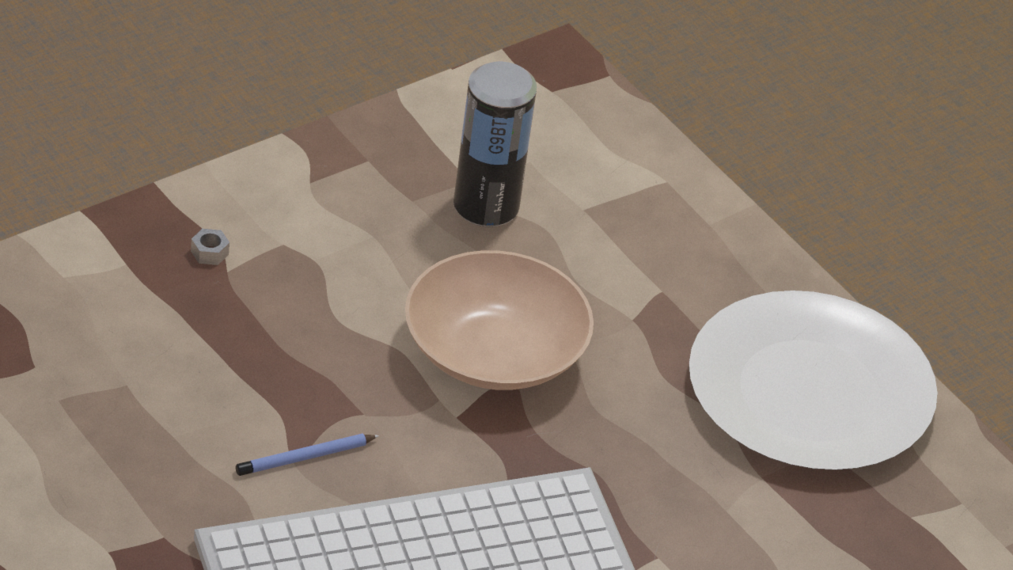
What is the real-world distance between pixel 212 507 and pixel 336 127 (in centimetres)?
43.5

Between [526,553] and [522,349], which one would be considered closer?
[526,553]

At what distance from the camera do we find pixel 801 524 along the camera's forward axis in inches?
106.33

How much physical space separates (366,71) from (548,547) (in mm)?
1815

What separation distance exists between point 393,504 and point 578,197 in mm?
392

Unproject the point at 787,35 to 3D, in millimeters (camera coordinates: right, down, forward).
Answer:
(347, -309, 4516)

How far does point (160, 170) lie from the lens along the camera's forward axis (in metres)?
4.219

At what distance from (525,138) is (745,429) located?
29.4cm

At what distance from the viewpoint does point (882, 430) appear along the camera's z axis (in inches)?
108.94

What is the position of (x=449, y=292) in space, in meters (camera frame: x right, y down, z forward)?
(-0.044, 0.006, 2.815)

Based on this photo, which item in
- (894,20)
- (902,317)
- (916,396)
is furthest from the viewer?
(894,20)

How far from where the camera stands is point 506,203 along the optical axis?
113.44 inches

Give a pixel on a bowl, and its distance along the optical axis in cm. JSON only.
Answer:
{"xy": [498, 319], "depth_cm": 281.9}

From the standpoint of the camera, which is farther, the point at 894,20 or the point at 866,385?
the point at 894,20

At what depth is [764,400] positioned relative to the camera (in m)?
2.784

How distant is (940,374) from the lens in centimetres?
410.9

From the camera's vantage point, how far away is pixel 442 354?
2781 mm

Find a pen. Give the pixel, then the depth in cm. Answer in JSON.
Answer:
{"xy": [303, 454], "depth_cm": 268.9}

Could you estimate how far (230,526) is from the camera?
8.600 feet
